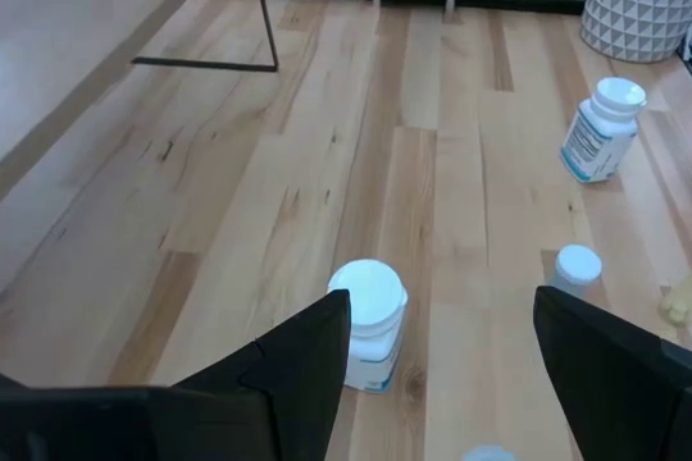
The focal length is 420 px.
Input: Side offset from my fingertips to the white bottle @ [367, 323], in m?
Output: 0.028 to the left
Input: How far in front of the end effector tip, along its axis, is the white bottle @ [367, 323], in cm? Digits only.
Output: 7.8
